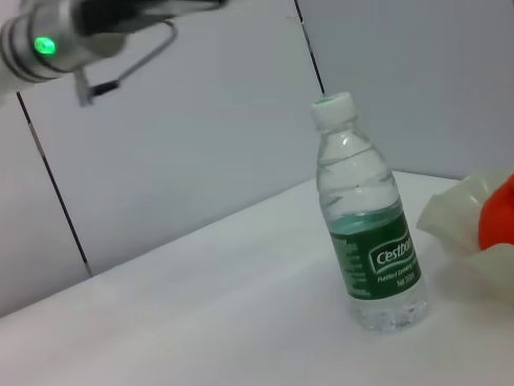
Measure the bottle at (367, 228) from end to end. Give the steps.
Actual span ≈ 17.8 cm
Edge pixels: (330, 96), (396, 328)
Span in the image = sqrt((396 - 330)^2 + (328 - 96)^2) = 241 px
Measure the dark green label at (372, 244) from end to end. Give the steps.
Actual span ≈ 6.3 cm
Edge pixels: (364, 216), (389, 296)
Span in the image = sqrt((389 - 364)^2 + (296 - 216)^2) = 84 px
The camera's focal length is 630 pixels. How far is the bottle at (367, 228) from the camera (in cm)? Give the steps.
Depth = focal length * actual span / span in the image = 630 * 17.8 / 241 = 46.5 cm
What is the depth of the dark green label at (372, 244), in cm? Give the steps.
Depth = focal length * actual span / span in the image = 630 * 6.3 / 84 = 47.2 cm
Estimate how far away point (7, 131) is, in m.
0.761
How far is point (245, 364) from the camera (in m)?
0.490
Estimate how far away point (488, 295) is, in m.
0.482
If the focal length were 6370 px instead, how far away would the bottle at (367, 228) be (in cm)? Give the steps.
Depth = focal length * actual span / span in the image = 6370 * 17.8 / 241 = 470.5 cm
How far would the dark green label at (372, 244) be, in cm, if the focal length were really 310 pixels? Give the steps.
Depth = focal length * actual span / span in the image = 310 * 6.3 / 84 = 23.2 cm
